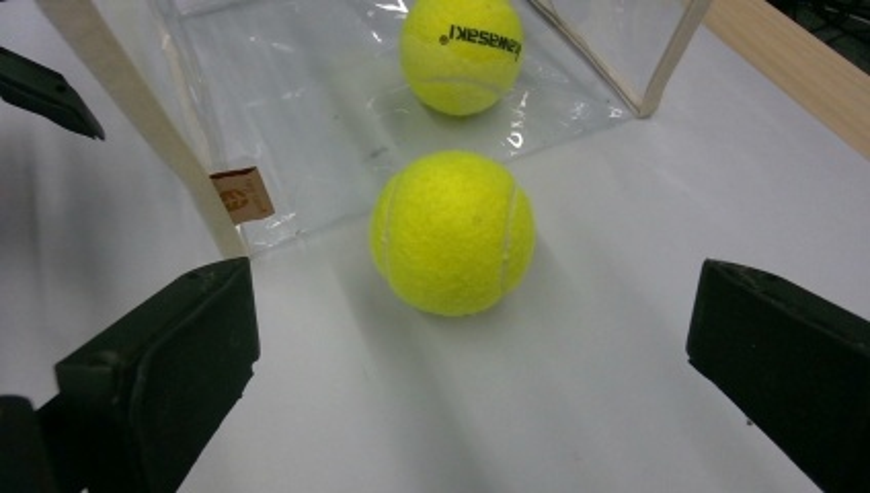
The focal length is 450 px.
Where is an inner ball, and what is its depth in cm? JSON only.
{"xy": [462, 50], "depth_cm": 21.0}
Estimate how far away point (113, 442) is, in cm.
5.3
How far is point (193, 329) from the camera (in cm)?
6.6
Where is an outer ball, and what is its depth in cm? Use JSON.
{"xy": [452, 231], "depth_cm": 15.3}
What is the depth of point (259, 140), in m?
0.25
